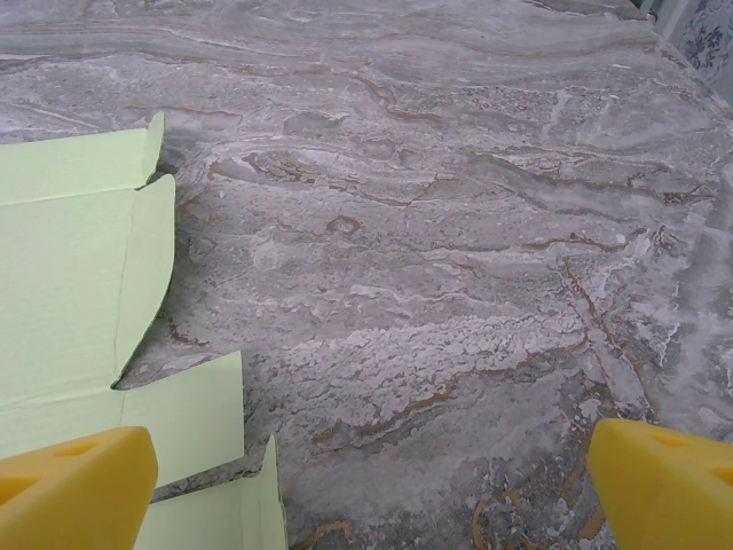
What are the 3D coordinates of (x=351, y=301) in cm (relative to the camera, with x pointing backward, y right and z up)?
(-17.8, -0.7, -1.0)

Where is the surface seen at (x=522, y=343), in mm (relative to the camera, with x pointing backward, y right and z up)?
(-168, 58, -25)

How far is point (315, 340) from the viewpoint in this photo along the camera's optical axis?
0.547 ft

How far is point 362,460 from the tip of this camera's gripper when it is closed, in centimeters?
5.4

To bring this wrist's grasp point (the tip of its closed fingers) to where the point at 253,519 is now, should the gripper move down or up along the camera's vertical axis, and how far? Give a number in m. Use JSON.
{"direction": "down", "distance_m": 0.037}

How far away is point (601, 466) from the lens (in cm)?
9.1

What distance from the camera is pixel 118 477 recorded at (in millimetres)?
82

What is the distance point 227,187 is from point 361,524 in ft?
0.516

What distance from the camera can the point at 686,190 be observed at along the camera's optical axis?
0.220 metres

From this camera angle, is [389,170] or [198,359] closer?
[198,359]

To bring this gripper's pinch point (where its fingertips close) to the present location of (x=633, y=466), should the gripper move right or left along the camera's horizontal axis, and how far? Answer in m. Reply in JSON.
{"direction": "right", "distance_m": 0.047}

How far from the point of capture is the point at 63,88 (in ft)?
0.862

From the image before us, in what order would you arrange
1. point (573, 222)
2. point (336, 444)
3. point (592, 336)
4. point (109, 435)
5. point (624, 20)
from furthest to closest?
point (624, 20), point (573, 222), point (592, 336), point (336, 444), point (109, 435)

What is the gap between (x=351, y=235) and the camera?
0.198 metres

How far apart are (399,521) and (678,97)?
0.290 metres

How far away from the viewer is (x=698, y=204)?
0.214 m

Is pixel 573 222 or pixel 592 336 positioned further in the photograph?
pixel 573 222

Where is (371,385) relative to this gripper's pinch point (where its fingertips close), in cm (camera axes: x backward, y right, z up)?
(-6.4, 0.0, -0.3)

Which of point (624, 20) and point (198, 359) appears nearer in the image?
point (198, 359)

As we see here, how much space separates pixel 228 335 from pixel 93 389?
0.048 m

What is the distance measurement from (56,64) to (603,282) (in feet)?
1.103

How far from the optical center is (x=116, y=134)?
0.238 metres

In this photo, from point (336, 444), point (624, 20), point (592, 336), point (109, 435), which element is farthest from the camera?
point (624, 20)

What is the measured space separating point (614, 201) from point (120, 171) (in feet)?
0.796

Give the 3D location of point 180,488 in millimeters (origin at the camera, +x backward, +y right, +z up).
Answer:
(-136, -57, -65)

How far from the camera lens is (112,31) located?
0.304m

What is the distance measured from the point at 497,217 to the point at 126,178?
18.0 cm
